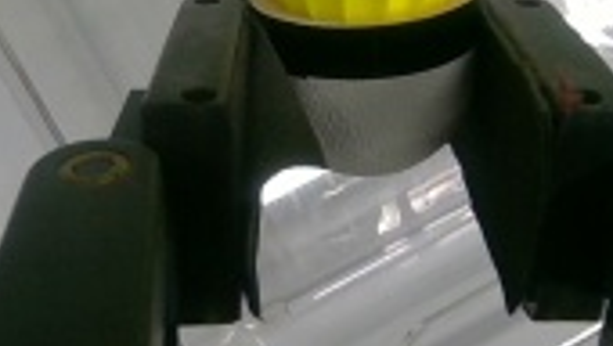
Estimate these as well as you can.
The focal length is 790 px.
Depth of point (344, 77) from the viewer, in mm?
100 millimeters
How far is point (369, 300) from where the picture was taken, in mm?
223 millimeters
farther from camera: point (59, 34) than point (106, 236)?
yep
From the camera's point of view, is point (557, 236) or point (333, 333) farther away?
point (333, 333)
